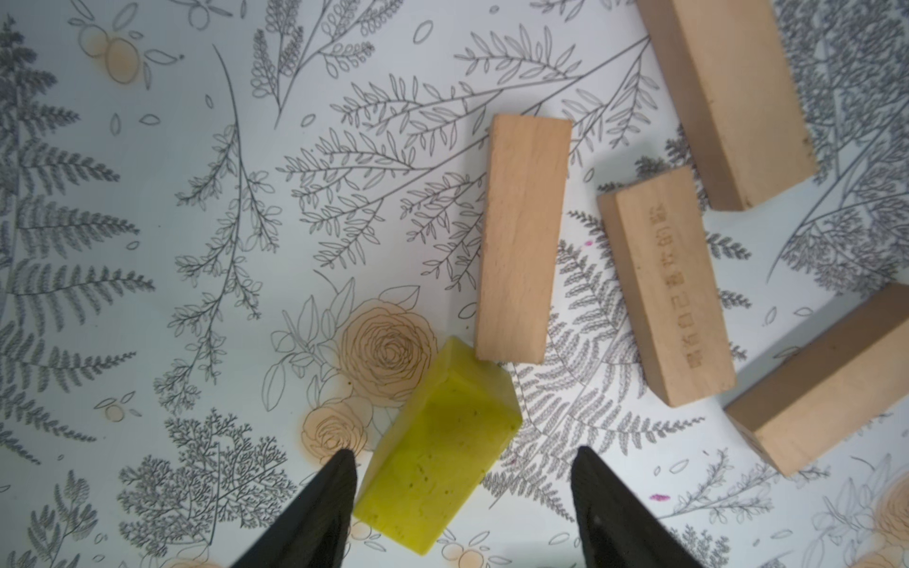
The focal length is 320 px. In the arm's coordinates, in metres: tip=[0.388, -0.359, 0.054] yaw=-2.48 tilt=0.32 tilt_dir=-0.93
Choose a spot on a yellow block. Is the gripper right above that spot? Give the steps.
Yellow block: at (452, 430)
Where the gripper would land: (459, 446)
Gap right in the picture: about -0.002 m
Gap up in the picture: about 0.005 m
Picture right, in the arm's axes = (cos(yaw), sin(yaw)) = (cos(-2.48), sin(-2.48)) = (-0.789, -0.614)
Picture up, in the arm's axes = (-sin(yaw), cos(yaw)) = (0.614, -0.789)
Move = gap right * picture right + gap up * picture up = -0.002 * (-0.789, -0.614) + 0.005 * (0.614, -0.789) = (0.005, -0.003) m
New position = tip + move = (0.388, -0.359) + (0.005, -0.003) = (0.393, -0.362) m
Length of the move = sqrt(0.005^2 + (-0.003)^2) = 0.006 m
Lined up (within 0.02 m)? 0.006 < 0.02, so yes
